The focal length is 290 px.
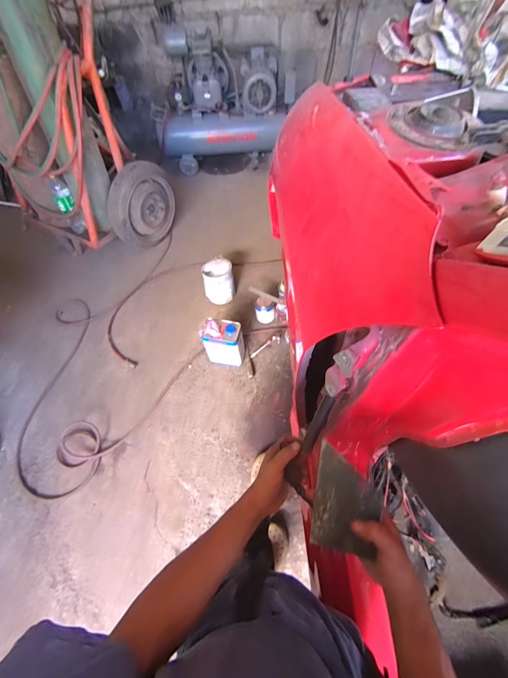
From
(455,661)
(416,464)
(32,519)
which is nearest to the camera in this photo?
(416,464)

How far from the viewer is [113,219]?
1.801 m

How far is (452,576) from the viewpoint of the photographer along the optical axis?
68.2cm

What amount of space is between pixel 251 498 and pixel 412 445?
0.256m

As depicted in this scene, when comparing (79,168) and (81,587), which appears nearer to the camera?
(81,587)

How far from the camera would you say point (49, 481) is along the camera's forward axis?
136.9 cm

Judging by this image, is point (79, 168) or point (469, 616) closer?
point (469, 616)

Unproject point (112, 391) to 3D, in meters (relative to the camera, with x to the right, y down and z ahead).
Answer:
(-0.766, 0.282, 1.588)

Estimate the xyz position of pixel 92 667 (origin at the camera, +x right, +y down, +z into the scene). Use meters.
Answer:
(-0.142, 0.289, 0.258)

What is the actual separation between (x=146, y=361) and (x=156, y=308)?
1.220 ft

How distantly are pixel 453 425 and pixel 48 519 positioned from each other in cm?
163.7

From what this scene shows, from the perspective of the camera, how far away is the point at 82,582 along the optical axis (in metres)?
1.181

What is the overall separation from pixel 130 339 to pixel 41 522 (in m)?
0.943

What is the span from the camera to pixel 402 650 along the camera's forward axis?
321mm

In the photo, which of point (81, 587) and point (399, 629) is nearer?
point (399, 629)

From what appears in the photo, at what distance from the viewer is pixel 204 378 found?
1560mm

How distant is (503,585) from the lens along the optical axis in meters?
0.299

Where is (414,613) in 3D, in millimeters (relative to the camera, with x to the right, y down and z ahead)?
(176, 301, 322)

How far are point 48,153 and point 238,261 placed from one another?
119.2cm

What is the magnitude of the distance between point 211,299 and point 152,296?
1.376ft

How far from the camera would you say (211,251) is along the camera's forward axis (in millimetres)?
2085

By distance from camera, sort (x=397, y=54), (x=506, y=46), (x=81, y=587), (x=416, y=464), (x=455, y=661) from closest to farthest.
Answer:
(x=416, y=464), (x=455, y=661), (x=506, y=46), (x=397, y=54), (x=81, y=587)

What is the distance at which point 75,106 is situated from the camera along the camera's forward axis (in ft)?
4.510
